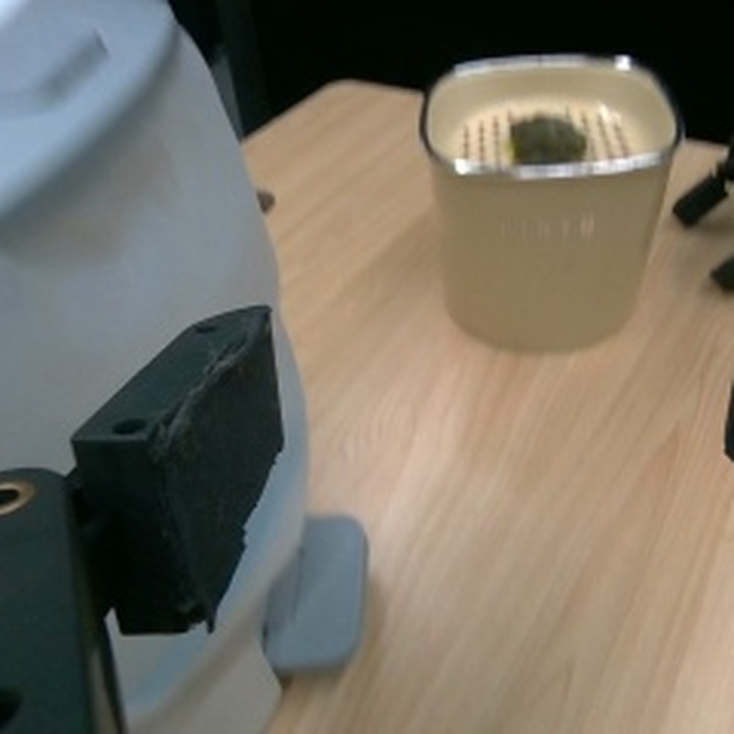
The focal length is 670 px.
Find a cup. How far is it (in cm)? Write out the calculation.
Position in the image: (548, 129)
Endpoints: (550, 56), (550, 350)
Apparent size = 350 - 56 = 294 px
True size: about 19.0 cm
Depth = focal length * true size / apparent size = 670 * 19.0 / 294 = 43.3 cm
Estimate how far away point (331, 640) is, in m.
0.268
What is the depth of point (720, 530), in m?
0.329
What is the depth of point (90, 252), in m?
0.125
